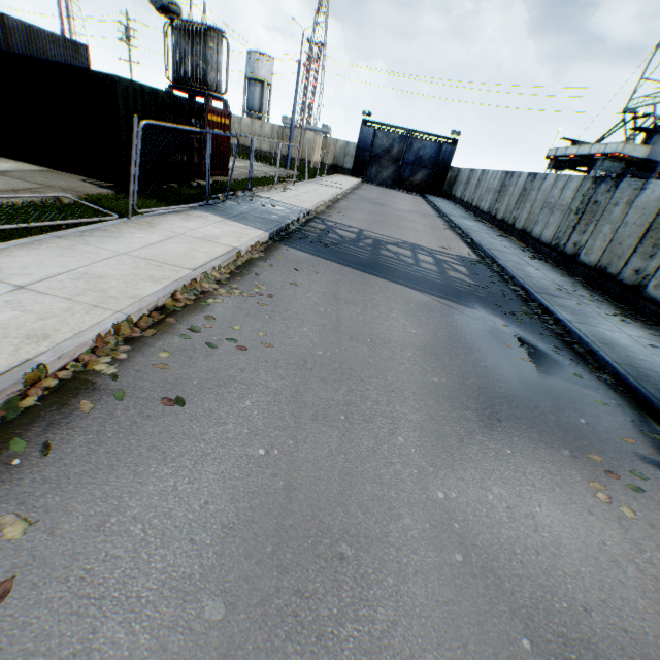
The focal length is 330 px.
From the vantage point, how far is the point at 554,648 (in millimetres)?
2182

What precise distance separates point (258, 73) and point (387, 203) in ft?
136

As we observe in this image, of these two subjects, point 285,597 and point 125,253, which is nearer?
point 285,597

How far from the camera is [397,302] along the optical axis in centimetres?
709

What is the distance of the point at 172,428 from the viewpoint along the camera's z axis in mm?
3113

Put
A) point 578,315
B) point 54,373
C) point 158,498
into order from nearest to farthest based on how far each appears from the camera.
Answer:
point 158,498 < point 54,373 < point 578,315

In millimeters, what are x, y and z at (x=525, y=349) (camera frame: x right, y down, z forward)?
(3720, 363, 6281)

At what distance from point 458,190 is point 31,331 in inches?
1535

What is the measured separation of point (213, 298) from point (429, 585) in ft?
15.8

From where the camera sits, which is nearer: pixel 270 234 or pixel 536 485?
pixel 536 485

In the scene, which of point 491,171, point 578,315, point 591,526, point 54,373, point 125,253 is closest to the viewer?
point 591,526

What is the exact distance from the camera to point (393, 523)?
2.72 metres

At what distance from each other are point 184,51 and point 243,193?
1011 cm

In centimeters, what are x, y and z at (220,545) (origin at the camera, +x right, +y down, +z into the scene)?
(-77, 152, 233)

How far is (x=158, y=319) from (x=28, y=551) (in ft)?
10.1

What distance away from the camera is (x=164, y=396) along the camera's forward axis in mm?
3443

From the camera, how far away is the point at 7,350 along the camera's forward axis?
3305mm

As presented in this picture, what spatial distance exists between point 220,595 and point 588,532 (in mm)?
3190

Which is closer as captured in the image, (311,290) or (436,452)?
(436,452)

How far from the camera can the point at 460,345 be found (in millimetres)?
5852

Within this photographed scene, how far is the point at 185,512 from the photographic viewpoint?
2.48 metres

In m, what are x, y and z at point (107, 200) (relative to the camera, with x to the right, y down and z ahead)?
(-6.01, -3.50, 8.92)

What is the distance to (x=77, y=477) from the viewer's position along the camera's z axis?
2541 millimetres
